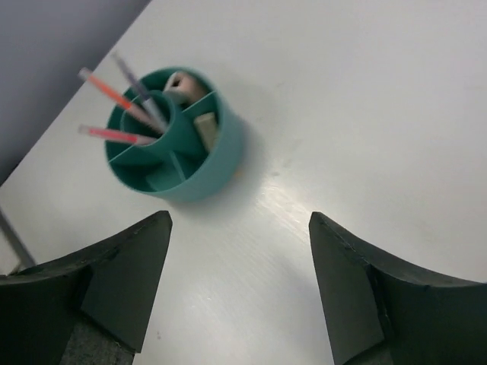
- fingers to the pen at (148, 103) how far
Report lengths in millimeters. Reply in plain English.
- 217 millimeters.
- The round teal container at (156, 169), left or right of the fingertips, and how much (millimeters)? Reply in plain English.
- Close to 120 millimeters to the left.
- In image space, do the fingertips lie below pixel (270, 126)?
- Yes.
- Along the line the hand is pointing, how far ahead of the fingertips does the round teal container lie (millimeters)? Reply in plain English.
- Roughly 183 millimeters.
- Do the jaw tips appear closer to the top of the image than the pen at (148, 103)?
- No.
